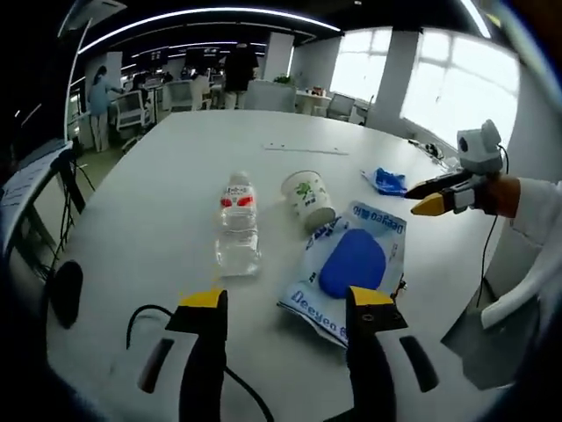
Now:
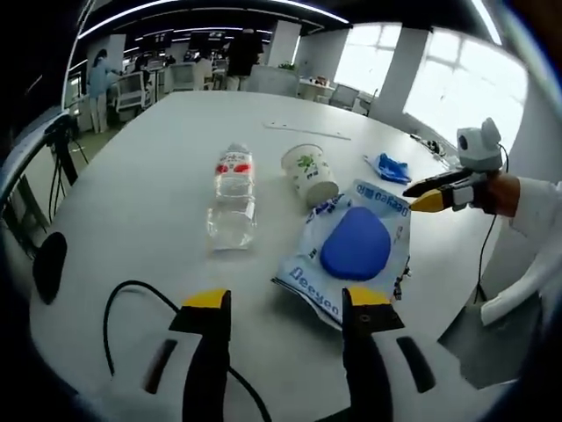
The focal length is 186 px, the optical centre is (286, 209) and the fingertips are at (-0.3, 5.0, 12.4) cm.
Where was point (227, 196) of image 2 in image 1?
[232, 229]
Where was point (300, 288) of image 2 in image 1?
[301, 310]
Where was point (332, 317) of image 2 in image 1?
[330, 333]
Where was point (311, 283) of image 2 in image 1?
[311, 304]
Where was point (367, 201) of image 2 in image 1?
[363, 222]
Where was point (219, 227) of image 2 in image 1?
[226, 256]
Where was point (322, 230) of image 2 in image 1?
[321, 254]
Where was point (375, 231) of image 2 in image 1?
[370, 251]
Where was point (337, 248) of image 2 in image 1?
[335, 270]
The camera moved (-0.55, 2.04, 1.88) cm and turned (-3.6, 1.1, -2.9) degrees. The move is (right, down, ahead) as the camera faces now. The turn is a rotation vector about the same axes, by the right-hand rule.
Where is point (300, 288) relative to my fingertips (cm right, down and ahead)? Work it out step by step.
Same point in image 1: (301, 310)
Lens distortion: too large to triangulate
Estimated depth ≈ 13.9 cm
Right of the camera ≈ 1.1 cm
Down from the camera ≈ 6.3 cm
From the fingertips = (right, down, depth) - fingertips = (1.1, 6.3, 13.9) - (-0.3, 5.0, 12.4) = (1.4, 1.3, 1.5) cm
Between the fingers? maybe
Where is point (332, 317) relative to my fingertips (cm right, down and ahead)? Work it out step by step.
Same point in image 1: (330, 333)
Lens distortion: noticeable, but triangulation still works here
Corrected for the turn = (330, 333) rotated by (3.6, -1.1, 2.9) degrees = (319, 318)
Disparity in x = 319 - 332 = -13 px
Pixels from centre = 319 - 286 = 33 px
Depth = (focal length * move right - pixels from centre * move ahead) / disparity = (186 * (-0.55) - 33 * 1.88) / (-13) = (-102.3 - 62.04) / (-13) = -164.34 / (-13) = 12.6 cm
Right of the camera ≈ 3.6 cm
Down from the camera ≈ 8.6 cm
From the fingertips = (right, down, depth) - fingertips = (3.6, 8.6, 12.6) - (-0.3, 5.0, 12.4) = (3.9, 3.6, 0.2) cm
Between the fingers? no
